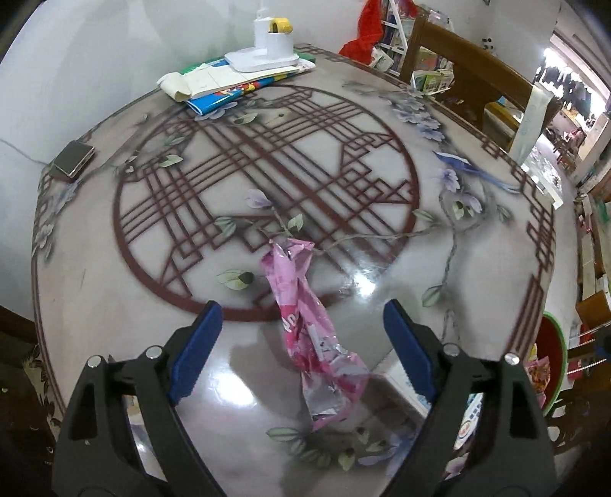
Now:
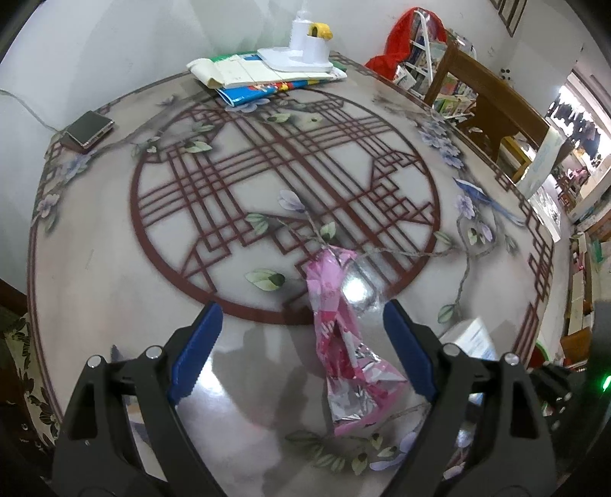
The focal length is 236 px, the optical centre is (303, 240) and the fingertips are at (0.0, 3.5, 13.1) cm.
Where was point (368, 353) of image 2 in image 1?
[334, 345]
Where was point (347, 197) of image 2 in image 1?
[315, 187]
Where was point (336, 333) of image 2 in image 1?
[303, 327]
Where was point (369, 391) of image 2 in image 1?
[338, 385]
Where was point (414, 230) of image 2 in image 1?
[389, 211]
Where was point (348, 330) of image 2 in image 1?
[312, 323]
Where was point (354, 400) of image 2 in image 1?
[329, 394]
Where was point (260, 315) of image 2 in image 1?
[232, 314]
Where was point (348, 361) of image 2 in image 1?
[316, 355]
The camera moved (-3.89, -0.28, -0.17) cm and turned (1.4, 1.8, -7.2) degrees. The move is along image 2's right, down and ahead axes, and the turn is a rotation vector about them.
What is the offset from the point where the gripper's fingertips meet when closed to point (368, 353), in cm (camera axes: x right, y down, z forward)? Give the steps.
Same point in image 1: (334, 345)
Lens distortion: too large to triangulate
Depth by eye ≈ 14.8 cm
Right of the camera ≈ 4.5 cm
Down from the camera ≈ 7.9 cm
Offset = (right, down, depth) - fingertips = (4.5, 7.9, 14.8) - (0.0, 3.5, 13.1) = (4.5, 4.4, 1.7) cm
Between the fingers? no
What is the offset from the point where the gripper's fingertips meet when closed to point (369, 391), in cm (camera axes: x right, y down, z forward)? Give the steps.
Same point in image 1: (338, 385)
Lens distortion: too large to triangulate
Depth by eye ≈ 13.4 cm
Right of the camera ≈ 4.5 cm
Down from the camera ≈ 10.5 cm
Offset = (right, down, depth) - fingertips = (4.5, 10.5, 13.4) - (0.0, 3.5, 13.1) = (4.5, 7.0, 0.3) cm
Between the fingers? no
